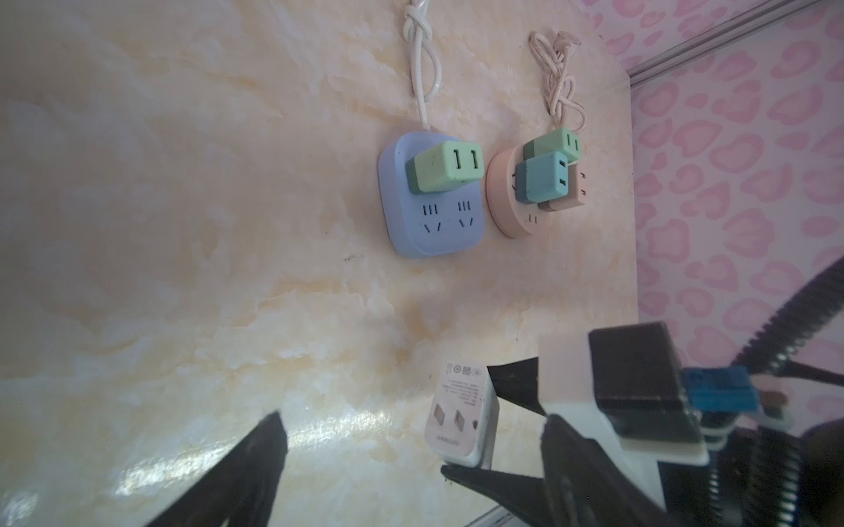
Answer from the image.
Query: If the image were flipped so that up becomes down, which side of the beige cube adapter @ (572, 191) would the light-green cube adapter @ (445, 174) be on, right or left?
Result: left
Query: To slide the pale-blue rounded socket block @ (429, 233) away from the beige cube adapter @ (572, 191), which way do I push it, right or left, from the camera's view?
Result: left
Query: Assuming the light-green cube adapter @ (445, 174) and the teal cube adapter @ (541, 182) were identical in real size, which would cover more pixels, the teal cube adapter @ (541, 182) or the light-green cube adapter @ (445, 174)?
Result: the light-green cube adapter
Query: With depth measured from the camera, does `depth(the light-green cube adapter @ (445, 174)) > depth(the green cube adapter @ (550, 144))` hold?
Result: no
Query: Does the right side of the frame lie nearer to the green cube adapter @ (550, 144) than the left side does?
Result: yes
